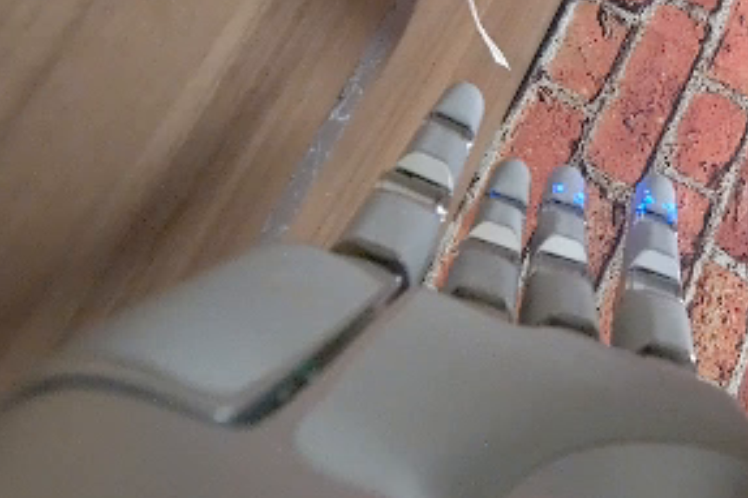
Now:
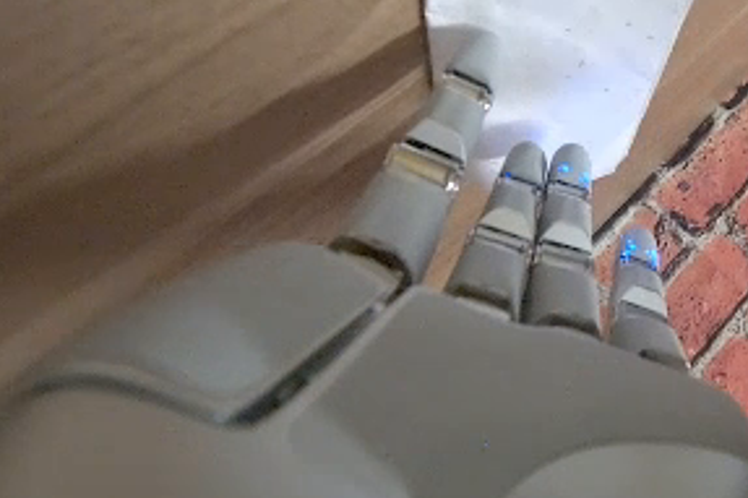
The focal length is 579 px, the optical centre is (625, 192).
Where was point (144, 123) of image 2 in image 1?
[116, 11]
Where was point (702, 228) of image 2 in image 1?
[642, 2]
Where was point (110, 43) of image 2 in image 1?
out of view
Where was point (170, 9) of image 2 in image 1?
out of view
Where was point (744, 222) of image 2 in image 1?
out of view
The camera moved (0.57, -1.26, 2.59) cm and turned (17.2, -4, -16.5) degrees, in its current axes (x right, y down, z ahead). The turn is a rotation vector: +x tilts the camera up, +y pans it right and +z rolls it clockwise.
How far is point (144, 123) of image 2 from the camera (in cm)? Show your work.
Same point in image 1: (116, 11)
Lens distortion: small, but non-square pixels can throw off triangulation
Depth by eye ≈ 12.3 cm
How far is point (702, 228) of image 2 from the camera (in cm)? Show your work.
Same point in image 1: (642, 2)
Lens distortion: small, but non-square pixels can throw off triangulation
Depth by eye ≈ 56.1 cm
